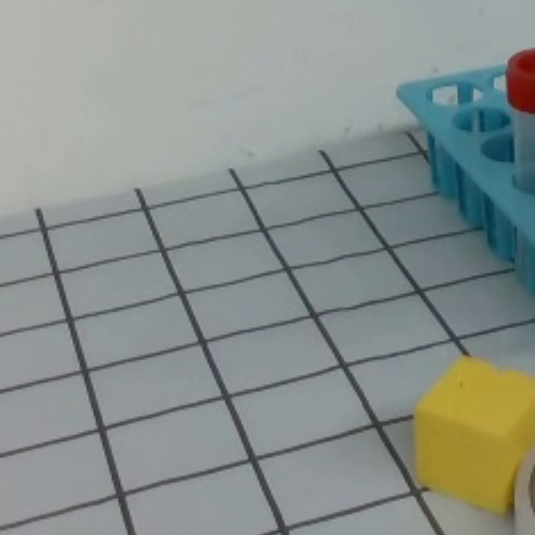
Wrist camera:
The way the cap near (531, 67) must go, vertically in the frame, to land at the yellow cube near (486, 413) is down.
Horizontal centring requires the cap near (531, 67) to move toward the left.
